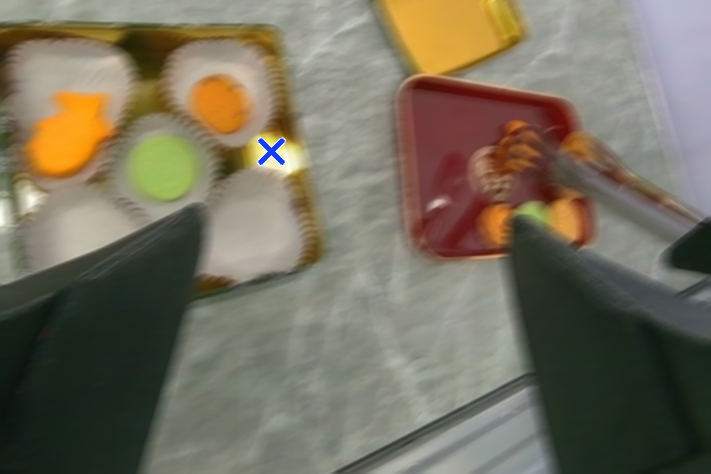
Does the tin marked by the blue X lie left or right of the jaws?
left

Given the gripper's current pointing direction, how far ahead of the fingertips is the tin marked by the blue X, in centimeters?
16.3

